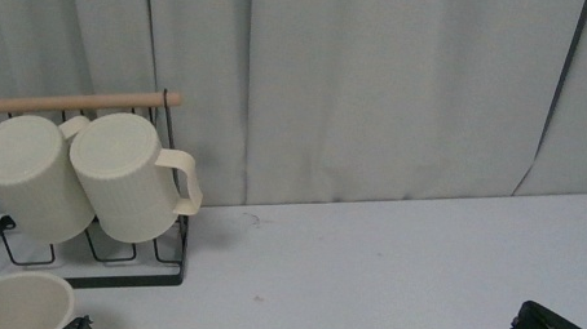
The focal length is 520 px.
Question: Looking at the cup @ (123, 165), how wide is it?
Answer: about 8.8 cm

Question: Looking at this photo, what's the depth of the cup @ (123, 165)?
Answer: about 41.1 cm

